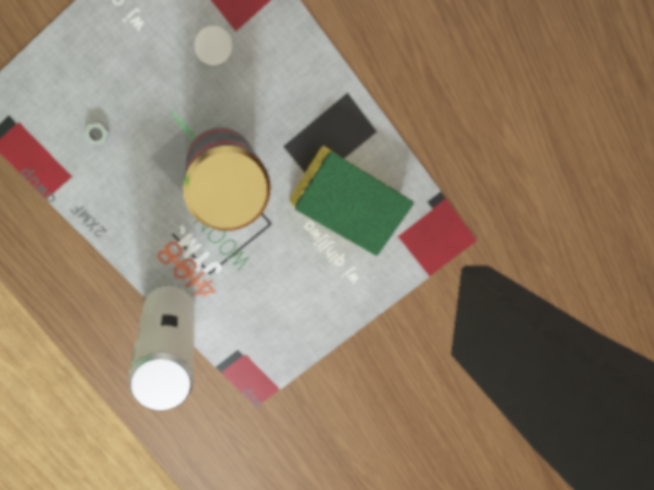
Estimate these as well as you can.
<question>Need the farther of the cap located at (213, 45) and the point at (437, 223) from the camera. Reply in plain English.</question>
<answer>Checking the cap located at (213, 45) against the point at (437, 223), the farther from the camera turns out to be the point at (437, 223).</answer>
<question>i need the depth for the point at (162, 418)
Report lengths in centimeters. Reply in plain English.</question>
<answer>The point at (162, 418) appears at a camera distance of 55.6 cm.</answer>
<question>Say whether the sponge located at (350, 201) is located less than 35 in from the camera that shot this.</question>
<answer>yes</answer>
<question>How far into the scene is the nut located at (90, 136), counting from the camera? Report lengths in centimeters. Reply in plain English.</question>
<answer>The estimated depth of the nut located at (90, 136) from the camera is 42.3 cm.</answer>
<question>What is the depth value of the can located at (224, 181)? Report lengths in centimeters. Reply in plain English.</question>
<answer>The distance from the camera to the can located at (224, 181) is 35.7 cm.</answer>
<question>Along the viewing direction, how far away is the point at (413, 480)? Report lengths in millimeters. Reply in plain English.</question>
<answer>In this image, the depth of the point at (413, 480) is roughly 669 mm.</answer>
